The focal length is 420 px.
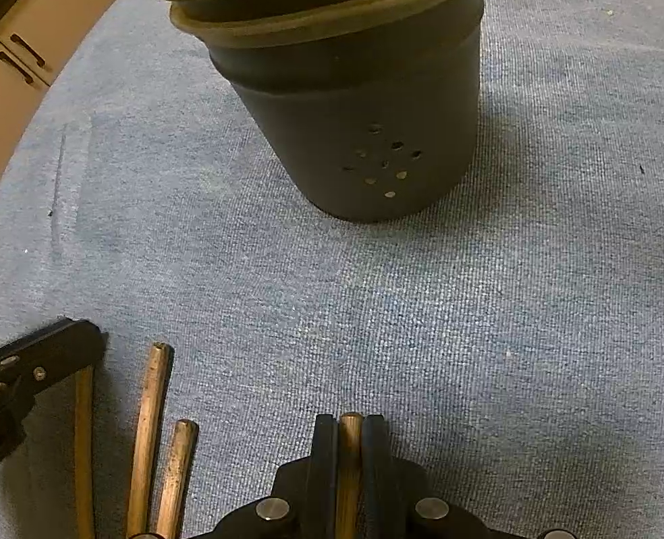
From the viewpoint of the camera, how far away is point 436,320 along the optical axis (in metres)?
0.129

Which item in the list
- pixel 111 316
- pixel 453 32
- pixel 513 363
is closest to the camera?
pixel 453 32

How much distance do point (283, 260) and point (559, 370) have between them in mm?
102

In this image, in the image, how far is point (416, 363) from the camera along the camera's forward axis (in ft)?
0.411

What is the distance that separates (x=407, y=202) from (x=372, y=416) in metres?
0.070

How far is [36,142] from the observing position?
249 mm

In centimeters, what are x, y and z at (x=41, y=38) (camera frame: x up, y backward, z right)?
(59.7, -71.1, -70.8)

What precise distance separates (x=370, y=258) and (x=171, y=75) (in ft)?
0.588

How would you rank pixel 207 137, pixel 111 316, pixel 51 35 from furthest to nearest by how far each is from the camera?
pixel 51 35
pixel 207 137
pixel 111 316

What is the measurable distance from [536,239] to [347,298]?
0.224ft

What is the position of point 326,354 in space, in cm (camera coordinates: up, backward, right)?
(-2.8, -13.4, -0.2)

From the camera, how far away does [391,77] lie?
8.6 cm

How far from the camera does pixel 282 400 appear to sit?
13.2 cm

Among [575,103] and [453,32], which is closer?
[453,32]

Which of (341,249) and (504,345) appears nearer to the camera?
(504,345)

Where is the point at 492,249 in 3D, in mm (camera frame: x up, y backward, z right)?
(7, -132, 54)

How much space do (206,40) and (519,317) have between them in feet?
0.387

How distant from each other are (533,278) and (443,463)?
66mm

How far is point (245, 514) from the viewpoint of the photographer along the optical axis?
0.240 feet

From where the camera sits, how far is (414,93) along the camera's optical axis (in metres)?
0.093

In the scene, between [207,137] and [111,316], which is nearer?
[111,316]

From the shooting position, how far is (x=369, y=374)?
128 mm

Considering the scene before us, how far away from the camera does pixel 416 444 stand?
0.382ft
